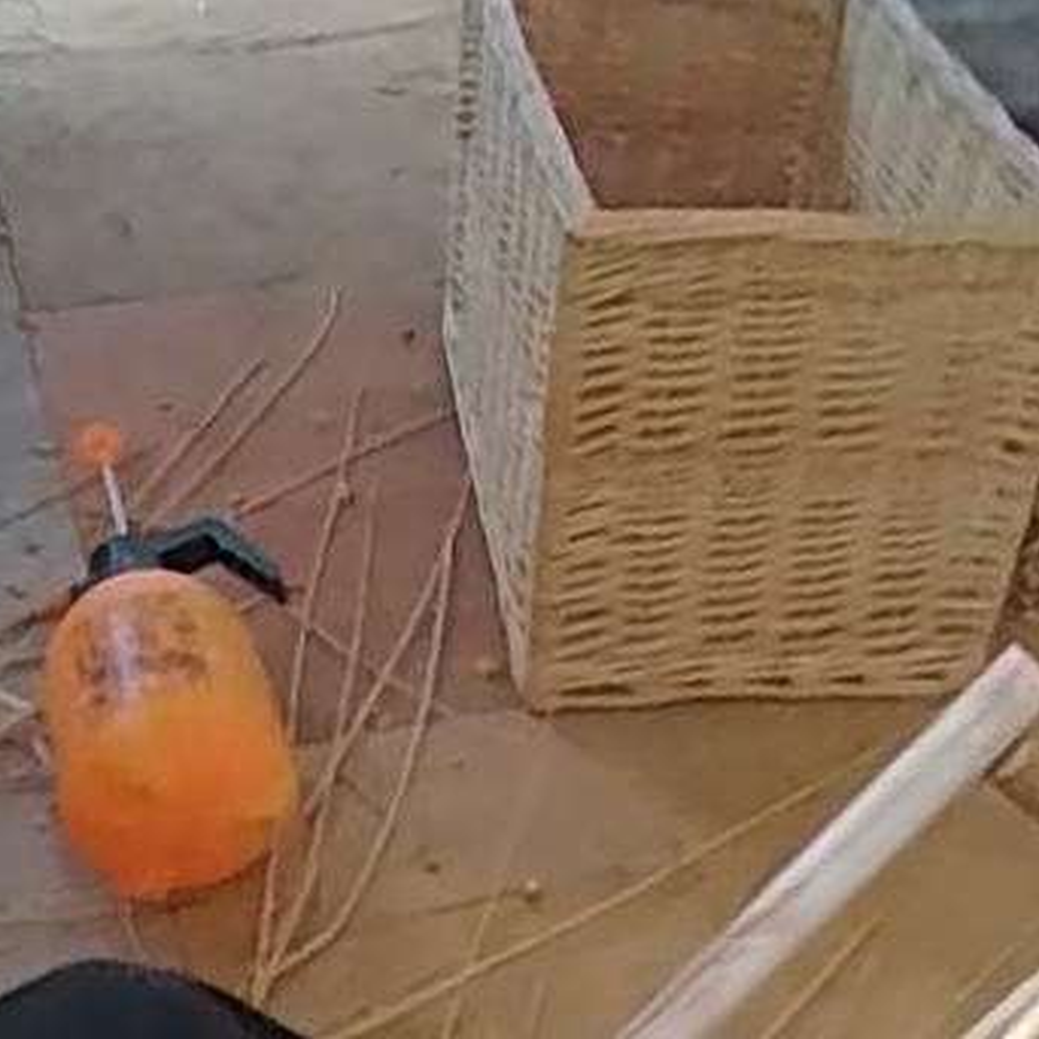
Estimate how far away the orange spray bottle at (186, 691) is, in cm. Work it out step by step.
Edges: (106, 424), (130, 901)
Physical span: about 29.6 cm
Apparent span = sqrt((130 - 106)^2 + (901 - 424)^2) = 478 px
Focal length: about 1950 px
Depth = focal length * physical span / apparent span = 1950 * 29.6 / 478 = 120.8 cm
